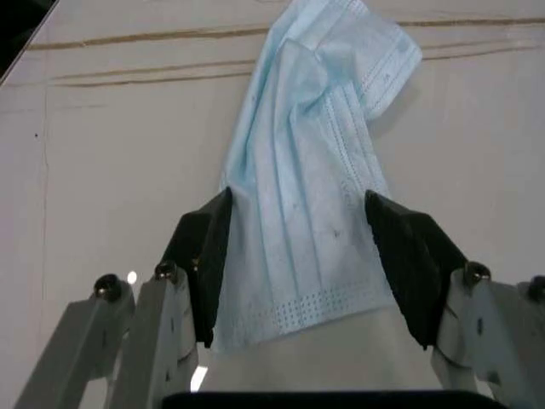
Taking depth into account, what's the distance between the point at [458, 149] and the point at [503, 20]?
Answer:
around 92 millimetres
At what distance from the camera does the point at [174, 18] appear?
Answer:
around 195 millimetres
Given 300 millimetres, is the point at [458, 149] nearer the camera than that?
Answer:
yes
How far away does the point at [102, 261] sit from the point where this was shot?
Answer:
around 126 millimetres
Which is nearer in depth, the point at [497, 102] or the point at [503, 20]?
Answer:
the point at [497, 102]
